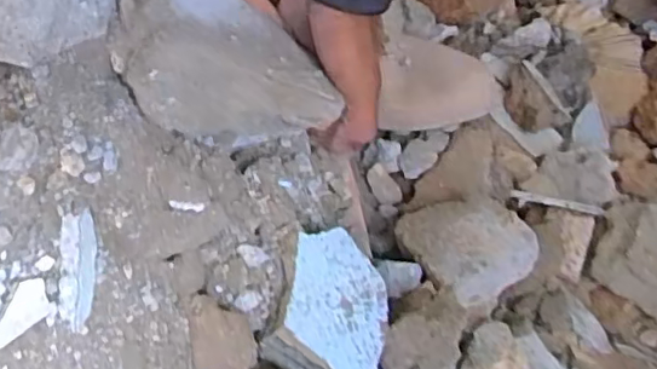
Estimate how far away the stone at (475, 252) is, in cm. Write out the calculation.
Endpoints: (404, 214), (493, 303)
Actual span ≈ 8.0 cm
Apparent span = √((493 − 404)² + (303 − 214)²) = 126 px
Focal length ≈ 710 px
Distance = focal length × actual span ÷ apparent span = 710 × 8.0 ÷ 126 = 45.1 cm
